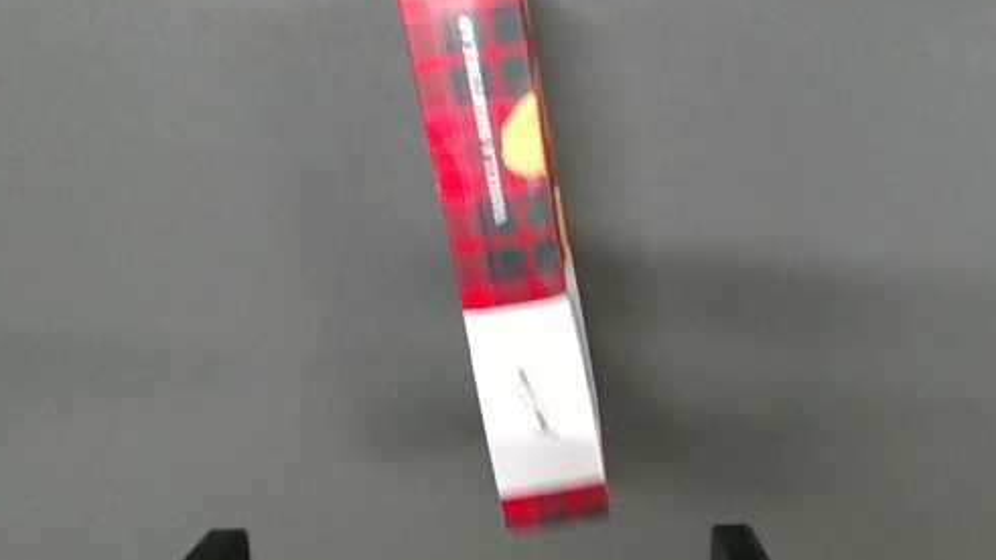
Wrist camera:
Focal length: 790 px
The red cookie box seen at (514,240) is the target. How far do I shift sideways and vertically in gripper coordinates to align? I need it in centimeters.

Move 0.6 centimeters right and 4.6 centimeters up.

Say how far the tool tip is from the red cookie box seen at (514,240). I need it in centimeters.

It's 13.5 centimeters.

